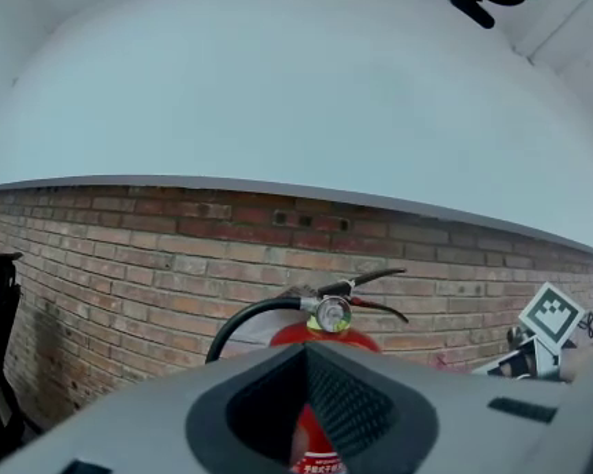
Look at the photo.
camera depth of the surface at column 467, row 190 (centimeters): 50
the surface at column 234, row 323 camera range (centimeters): 21
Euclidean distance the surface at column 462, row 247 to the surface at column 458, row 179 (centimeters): 27
